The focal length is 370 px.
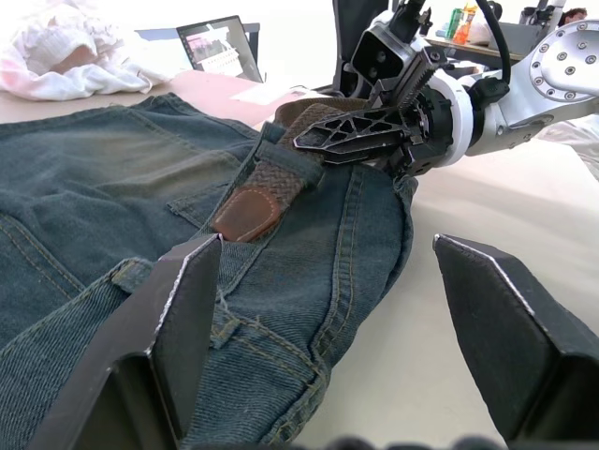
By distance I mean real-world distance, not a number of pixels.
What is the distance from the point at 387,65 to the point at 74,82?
39.8 cm

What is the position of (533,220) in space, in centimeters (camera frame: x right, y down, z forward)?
(19.7, -0.4, 30.6)

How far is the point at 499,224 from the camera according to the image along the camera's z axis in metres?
0.294

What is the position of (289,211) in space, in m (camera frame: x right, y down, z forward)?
(-0.006, -0.009, 0.231)

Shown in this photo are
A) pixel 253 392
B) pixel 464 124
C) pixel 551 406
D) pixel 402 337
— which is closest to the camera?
pixel 551 406

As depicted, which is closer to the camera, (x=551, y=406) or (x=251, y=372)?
(x=551, y=406)

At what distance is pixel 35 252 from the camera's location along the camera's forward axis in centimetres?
20.1

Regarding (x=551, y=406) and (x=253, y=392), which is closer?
(x=551, y=406)

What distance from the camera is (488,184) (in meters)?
0.365

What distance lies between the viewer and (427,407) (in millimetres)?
155

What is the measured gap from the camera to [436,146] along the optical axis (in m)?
0.245

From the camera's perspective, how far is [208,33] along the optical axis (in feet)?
2.912

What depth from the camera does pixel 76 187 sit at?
0.257m

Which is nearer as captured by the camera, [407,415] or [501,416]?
[501,416]

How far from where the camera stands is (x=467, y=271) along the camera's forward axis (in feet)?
0.282

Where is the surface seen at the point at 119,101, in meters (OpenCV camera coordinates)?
(-0.226, -0.155, 0.462)

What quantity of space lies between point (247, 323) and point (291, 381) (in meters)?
0.031

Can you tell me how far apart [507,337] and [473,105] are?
0.763 feet

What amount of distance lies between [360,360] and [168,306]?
0.426ft

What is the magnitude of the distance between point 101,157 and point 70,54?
250mm

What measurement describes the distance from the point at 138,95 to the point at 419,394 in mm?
493

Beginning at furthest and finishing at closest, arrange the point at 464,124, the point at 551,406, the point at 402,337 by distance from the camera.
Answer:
1. the point at 464,124
2. the point at 402,337
3. the point at 551,406

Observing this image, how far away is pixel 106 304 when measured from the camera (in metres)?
0.152
